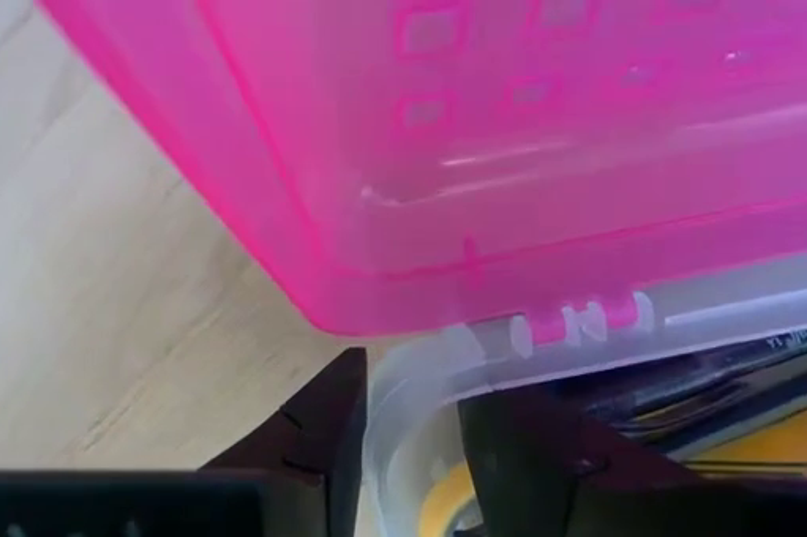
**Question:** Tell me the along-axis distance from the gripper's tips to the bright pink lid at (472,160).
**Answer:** That'd be 2.0cm.

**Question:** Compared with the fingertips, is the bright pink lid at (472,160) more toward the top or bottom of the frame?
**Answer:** The bright pink lid at (472,160) is nearer the top of the frame than the fingertips.

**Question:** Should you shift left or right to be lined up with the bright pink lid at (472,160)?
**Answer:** Right, judging by the image.

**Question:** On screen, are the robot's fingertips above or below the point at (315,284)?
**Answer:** The robot's fingertips appear below the point at (315,284) in the shot.

